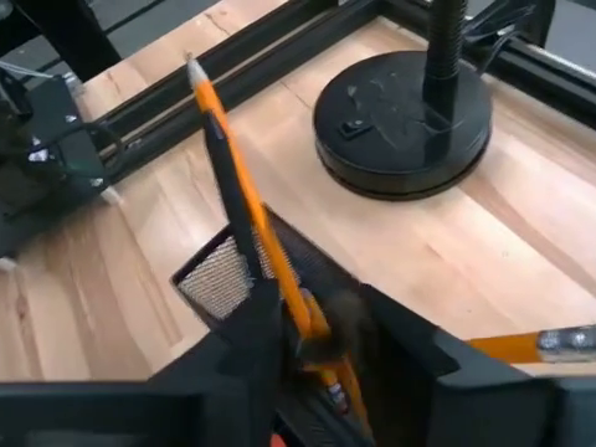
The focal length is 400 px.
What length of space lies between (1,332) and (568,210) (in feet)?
1.330

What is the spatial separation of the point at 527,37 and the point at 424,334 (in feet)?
1.052

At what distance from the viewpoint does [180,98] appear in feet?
1.255

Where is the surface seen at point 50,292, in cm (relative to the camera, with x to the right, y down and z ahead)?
(-19.6, 5.5, 30.9)

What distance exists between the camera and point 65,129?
1.196 feet

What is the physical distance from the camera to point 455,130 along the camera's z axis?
0.269 m

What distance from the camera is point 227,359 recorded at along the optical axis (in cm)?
6.3

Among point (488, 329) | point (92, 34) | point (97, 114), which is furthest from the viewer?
point (92, 34)

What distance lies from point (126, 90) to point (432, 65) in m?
0.321

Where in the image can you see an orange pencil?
(252, 191)

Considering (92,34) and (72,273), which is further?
(92,34)

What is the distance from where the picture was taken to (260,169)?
32.5cm

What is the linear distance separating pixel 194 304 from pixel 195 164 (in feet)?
0.674

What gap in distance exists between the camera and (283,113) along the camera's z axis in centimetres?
35.3

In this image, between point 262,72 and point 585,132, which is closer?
point 585,132

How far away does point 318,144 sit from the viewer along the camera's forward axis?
0.298 metres

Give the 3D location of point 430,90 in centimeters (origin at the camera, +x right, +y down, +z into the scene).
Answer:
(9.2, -9.4, 28.7)

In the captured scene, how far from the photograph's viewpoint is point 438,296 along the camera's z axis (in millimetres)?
238
